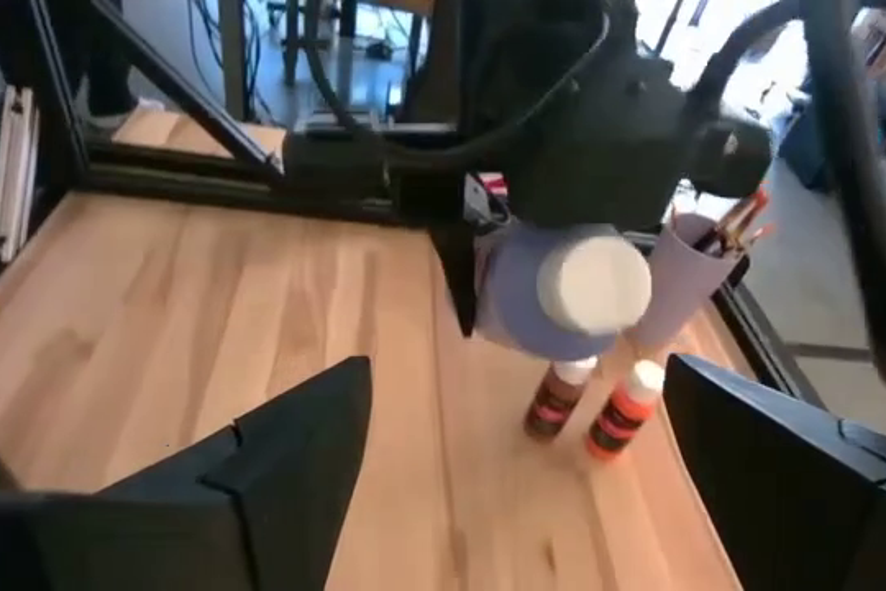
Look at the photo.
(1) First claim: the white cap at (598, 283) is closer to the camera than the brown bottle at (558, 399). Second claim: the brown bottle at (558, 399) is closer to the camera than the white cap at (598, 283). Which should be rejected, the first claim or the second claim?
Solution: The second claim.
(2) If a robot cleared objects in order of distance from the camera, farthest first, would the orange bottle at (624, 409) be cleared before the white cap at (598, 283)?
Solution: Yes.
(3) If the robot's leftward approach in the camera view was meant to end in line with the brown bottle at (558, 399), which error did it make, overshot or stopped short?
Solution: Overshot.
